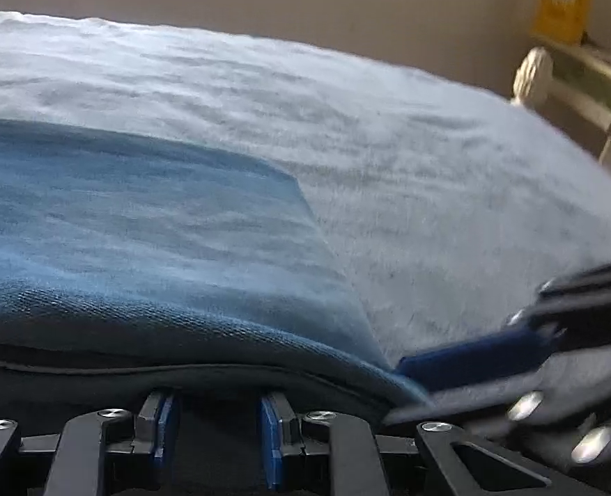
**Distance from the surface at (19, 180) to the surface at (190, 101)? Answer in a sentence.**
The Euclidean distance from the surface at (190, 101) to the surface at (19, 180) measures 12.1 in.

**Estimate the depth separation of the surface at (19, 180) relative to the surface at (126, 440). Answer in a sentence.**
The extra depth of the surface at (19, 180) over the surface at (126, 440) is 4.6 in.

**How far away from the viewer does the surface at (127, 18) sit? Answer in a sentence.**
The picture puts the surface at (127, 18) at a depth of 53.9 in.

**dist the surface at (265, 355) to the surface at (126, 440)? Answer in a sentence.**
The segment joining the surface at (265, 355) and the surface at (126, 440) has a length of 1.8 in.

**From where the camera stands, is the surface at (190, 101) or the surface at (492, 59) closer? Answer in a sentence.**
Between the surface at (190, 101) and the surface at (492, 59), the one closer to the camera is the surface at (190, 101).

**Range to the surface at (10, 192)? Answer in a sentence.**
The estimated depth of the surface at (10, 192) from the camera is 8.0 in.

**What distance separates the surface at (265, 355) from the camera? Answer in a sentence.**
In this image, the depth of the surface at (265, 355) is roughly 5.2 in.

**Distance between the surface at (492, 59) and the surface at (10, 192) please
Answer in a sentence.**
The surface at (492, 59) and the surface at (10, 192) sit about 70.1 in from each other.

